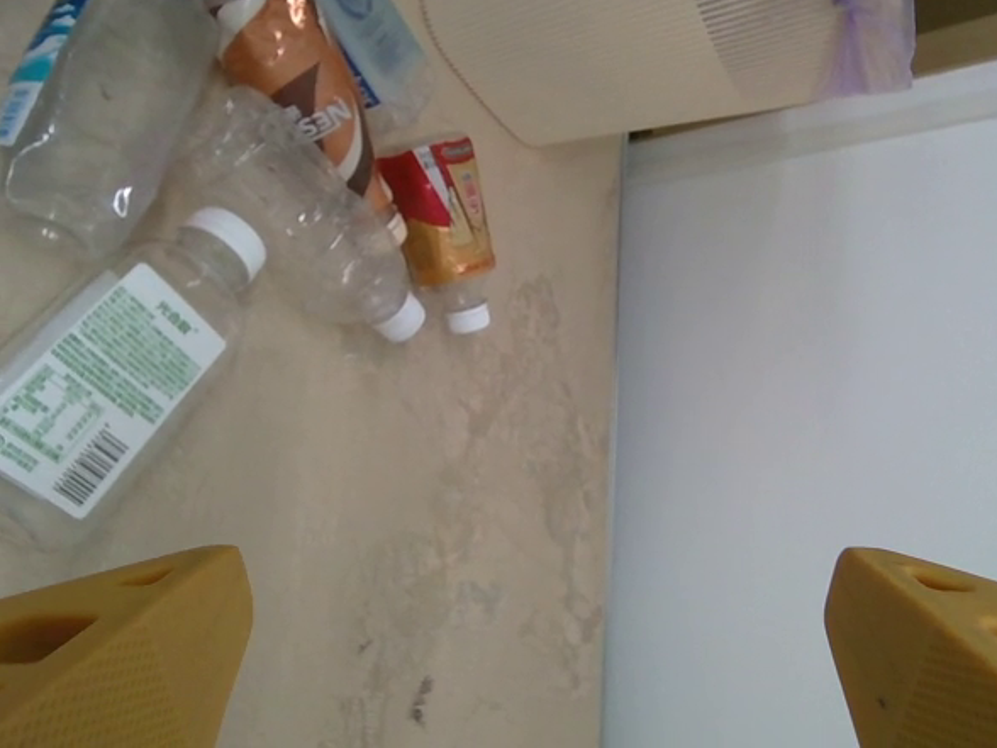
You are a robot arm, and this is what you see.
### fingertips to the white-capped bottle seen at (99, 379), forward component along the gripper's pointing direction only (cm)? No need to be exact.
In the pointing direction, the distance still to close between the jaws and the white-capped bottle seen at (99, 379) is 16 cm.

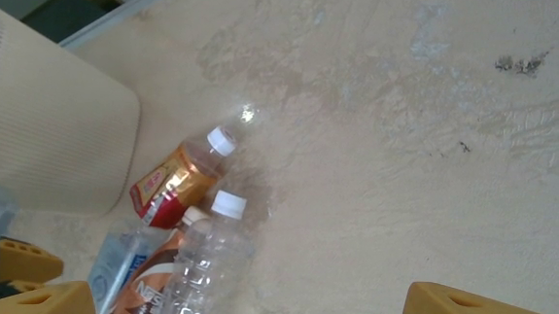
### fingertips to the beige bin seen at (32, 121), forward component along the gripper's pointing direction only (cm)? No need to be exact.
In the pointing direction, the distance still to close between the jaws and the beige bin seen at (32, 121) is 32 cm.

